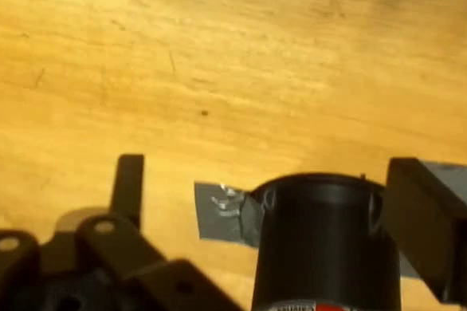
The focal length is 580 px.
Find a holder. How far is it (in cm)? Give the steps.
Pixel: (325, 253)
Endpoints: (324, 173), (326, 307)
Size in pixels = √((326 - 324)² + (307 - 173)²) = 134 px
True size ≈ 7.2 cm
Depth = focal length · true size / size in pixels = 580 · 7.2 / 134 = 31.2 cm
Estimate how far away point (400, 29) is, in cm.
23.7
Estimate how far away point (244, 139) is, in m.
0.320
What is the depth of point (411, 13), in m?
0.230
